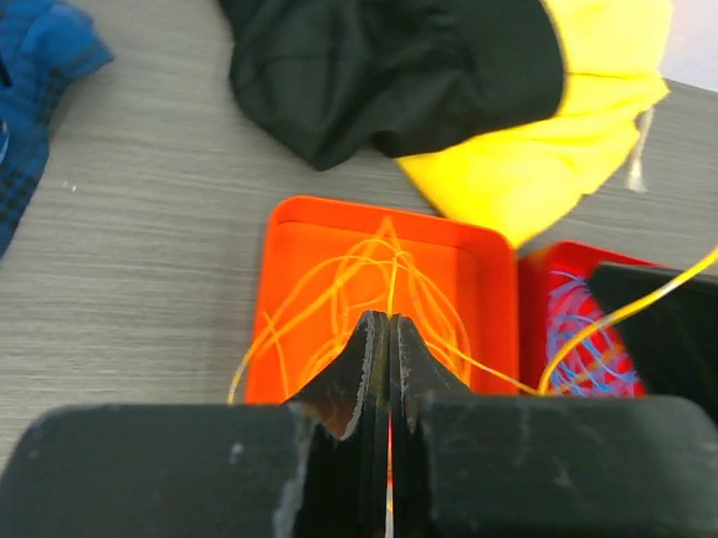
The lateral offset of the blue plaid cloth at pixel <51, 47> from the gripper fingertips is 20.3 centimetres to the left.
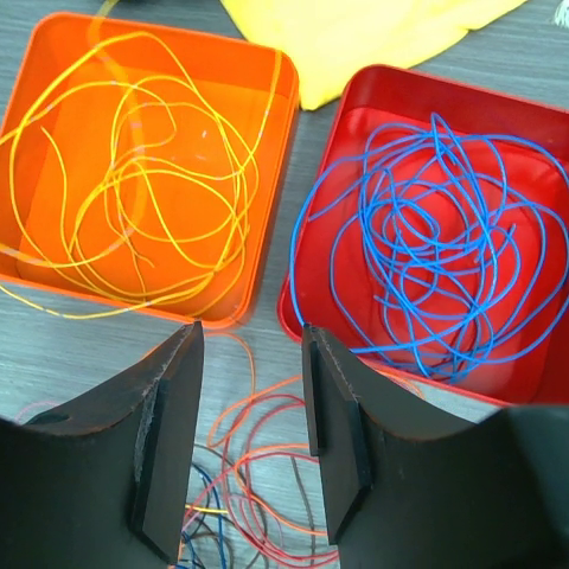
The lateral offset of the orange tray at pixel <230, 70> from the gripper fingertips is 2.1 centimetres to the left.
